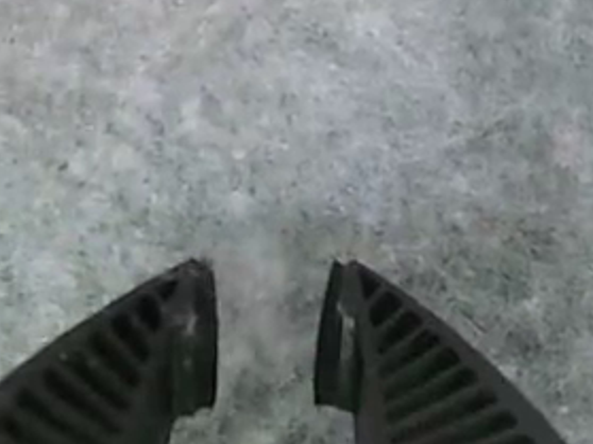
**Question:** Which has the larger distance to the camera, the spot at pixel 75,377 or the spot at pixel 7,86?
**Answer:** The spot at pixel 7,86.

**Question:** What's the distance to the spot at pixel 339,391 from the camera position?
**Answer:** 12.7 centimeters.

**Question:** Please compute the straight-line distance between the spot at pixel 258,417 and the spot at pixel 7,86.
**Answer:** 6.5 centimeters.

